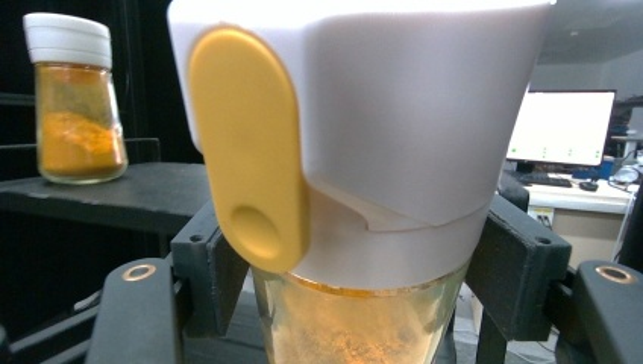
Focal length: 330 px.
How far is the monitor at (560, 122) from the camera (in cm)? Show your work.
Physical size ≈ 33.0 cm
Endpoints: (558, 163), (563, 94)
Size in pixels = √((563 - 558)² + (163 - 94)²) = 69 px
Depth = focal length × physical size / size in pixels = 330 × 33.0 / 69 = 157.8 cm
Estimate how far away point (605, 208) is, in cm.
126.4
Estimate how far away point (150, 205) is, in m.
0.205
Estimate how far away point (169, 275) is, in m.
0.069
